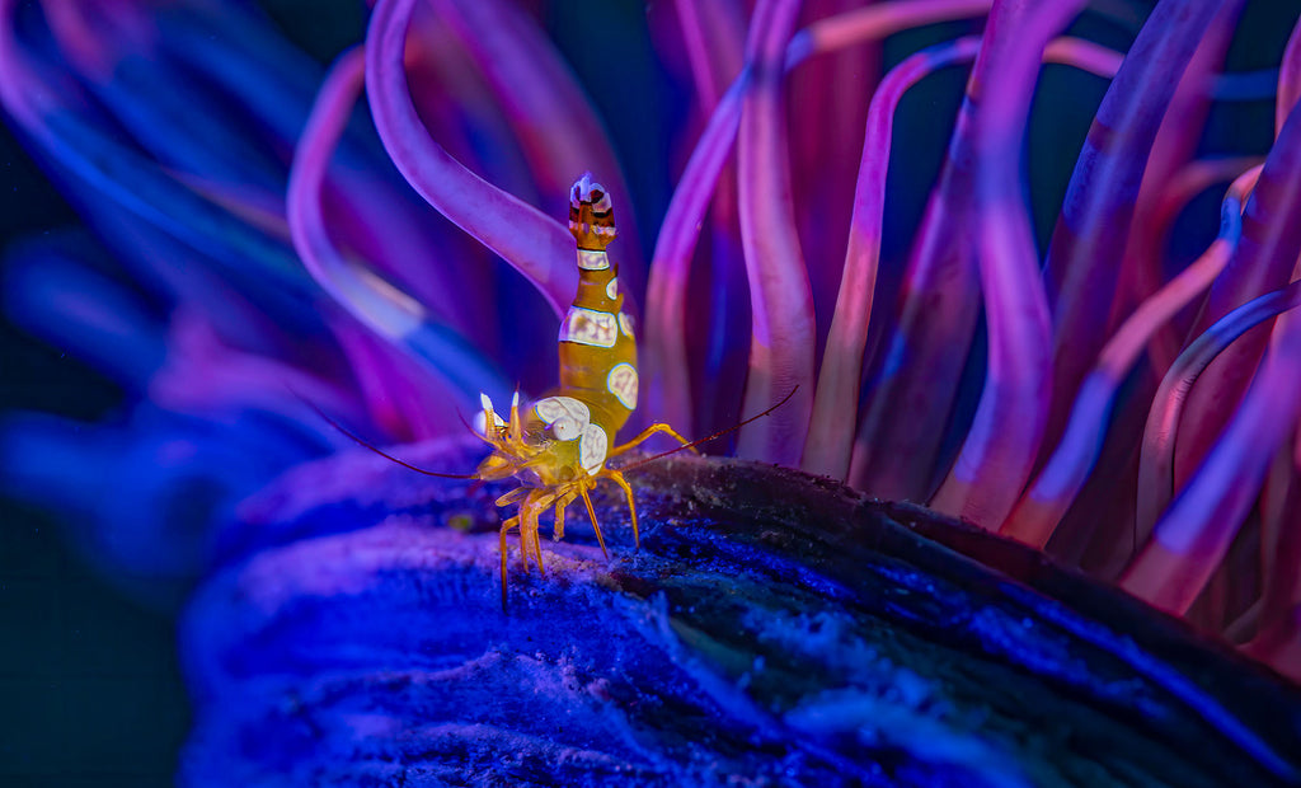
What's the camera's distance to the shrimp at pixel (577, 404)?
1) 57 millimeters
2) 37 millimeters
2)
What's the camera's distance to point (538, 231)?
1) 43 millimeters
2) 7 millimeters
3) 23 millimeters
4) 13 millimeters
1)
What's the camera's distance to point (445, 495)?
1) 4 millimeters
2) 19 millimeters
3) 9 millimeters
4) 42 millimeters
4)
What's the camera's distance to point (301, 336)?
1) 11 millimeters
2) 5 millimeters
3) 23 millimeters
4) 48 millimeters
4)
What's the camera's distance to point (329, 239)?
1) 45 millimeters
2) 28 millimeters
1)
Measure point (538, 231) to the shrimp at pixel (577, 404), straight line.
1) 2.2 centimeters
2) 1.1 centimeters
2)
